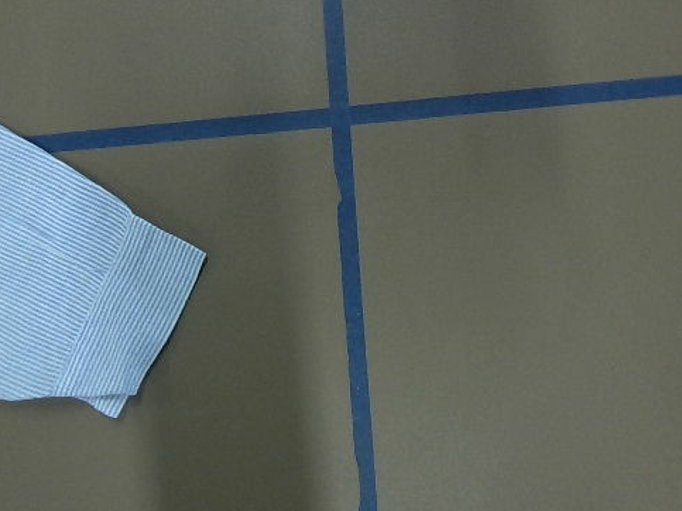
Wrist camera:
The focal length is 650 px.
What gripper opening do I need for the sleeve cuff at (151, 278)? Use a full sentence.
The sleeve cuff at (151, 278) is roughly 4.2 centimetres across.
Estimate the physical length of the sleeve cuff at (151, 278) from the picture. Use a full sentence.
Measured along its longest side, the sleeve cuff at (151, 278) is about 9.3 centimetres.
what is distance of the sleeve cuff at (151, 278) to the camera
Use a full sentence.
The sleeve cuff at (151, 278) has a depth from the camera of 34.3 centimetres.
